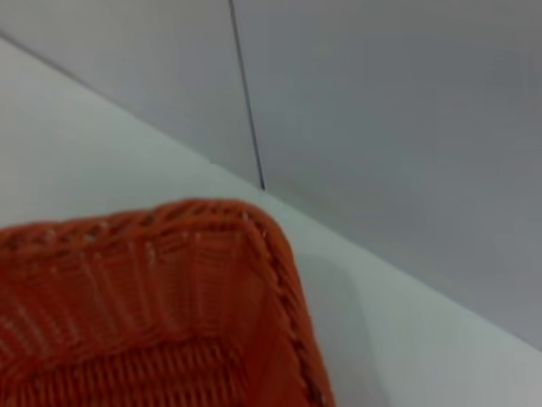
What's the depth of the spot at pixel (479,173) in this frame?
0.331 metres

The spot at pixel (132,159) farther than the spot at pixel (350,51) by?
0.192 metres

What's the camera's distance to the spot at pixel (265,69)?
0.372 metres

